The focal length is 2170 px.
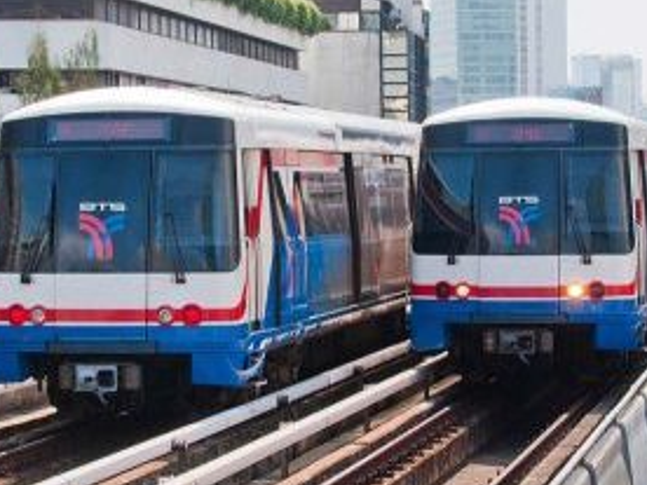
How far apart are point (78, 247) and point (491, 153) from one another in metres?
5.00

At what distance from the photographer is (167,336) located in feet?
62.4

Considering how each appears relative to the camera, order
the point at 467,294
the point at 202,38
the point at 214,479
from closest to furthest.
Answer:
the point at 214,479 → the point at 467,294 → the point at 202,38

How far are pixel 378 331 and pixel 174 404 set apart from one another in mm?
6789

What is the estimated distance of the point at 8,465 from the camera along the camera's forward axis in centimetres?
1789

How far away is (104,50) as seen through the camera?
196 feet

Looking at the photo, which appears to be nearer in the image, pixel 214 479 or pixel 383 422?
pixel 214 479

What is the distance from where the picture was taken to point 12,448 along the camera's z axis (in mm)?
18718

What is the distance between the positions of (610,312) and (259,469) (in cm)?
494

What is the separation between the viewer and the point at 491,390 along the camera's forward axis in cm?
2498

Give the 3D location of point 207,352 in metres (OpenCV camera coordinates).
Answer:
(-1.01, 0.96, 19.01)

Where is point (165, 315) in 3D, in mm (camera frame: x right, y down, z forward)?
(-1380, 634, 18978)

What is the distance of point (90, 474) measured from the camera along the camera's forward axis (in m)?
14.6

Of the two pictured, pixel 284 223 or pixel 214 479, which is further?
pixel 284 223

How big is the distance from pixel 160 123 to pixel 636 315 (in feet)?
19.6

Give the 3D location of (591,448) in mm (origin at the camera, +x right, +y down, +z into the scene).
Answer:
(1434, 1102, 11561)

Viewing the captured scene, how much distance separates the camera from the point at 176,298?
1895 cm

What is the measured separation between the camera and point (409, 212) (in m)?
27.1

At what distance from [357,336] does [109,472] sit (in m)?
11.9

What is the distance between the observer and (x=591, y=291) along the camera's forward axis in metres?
22.0

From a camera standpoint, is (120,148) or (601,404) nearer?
(120,148)

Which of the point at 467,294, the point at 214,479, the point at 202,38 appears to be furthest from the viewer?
the point at 202,38

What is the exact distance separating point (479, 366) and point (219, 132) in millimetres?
6003
